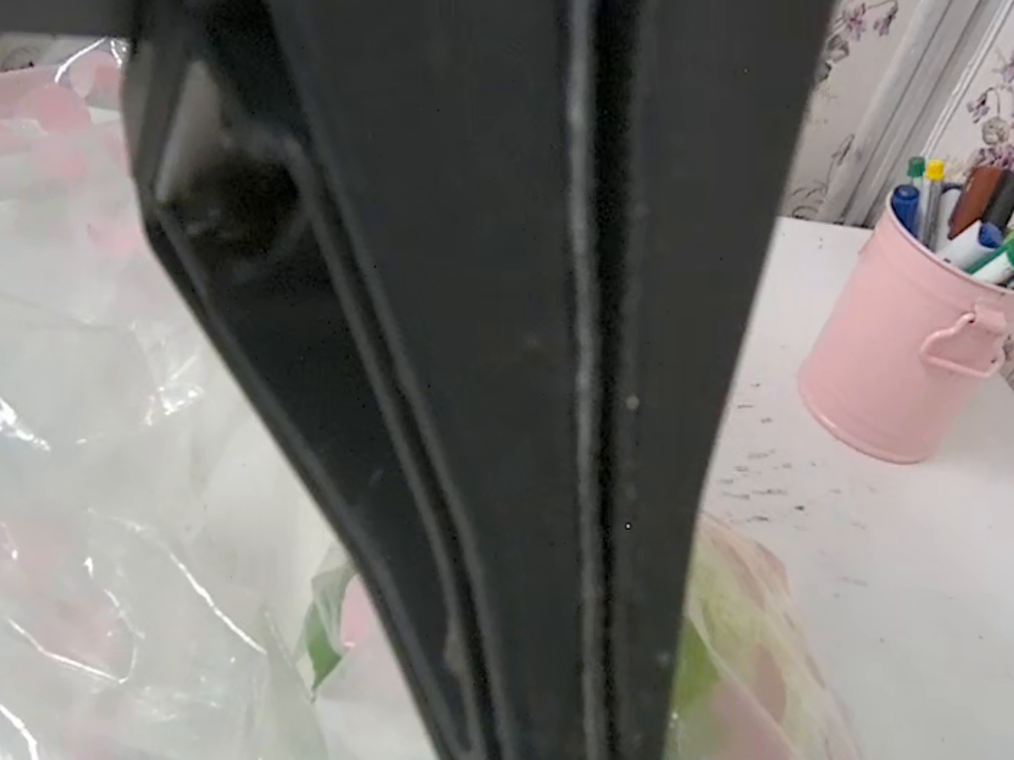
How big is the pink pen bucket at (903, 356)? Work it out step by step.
True size ≈ 11.0 cm
Edges: (852, 445), (953, 267)
Size in the image = sqrt((953 - 852)^2 + (445 - 267)^2) = 205 px
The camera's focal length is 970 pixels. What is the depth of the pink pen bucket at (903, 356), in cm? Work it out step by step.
Distance = focal length * true size / size in the image = 970 * 11.0 / 205 = 52.0 cm
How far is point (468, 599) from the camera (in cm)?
8.1
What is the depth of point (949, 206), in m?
0.525
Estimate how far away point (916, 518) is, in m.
0.531
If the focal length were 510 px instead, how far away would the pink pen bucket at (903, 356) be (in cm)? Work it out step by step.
Distance = focal length * true size / size in the image = 510 * 11.0 / 205 = 27.4 cm
